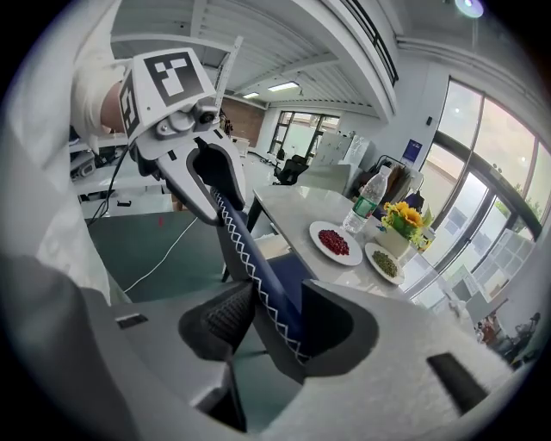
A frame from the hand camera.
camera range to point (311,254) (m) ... 0.27
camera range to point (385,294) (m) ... 0.22
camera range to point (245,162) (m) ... 4.90
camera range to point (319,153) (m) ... 3.39
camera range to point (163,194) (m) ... 1.51
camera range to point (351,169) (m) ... 2.68
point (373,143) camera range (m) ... 2.44
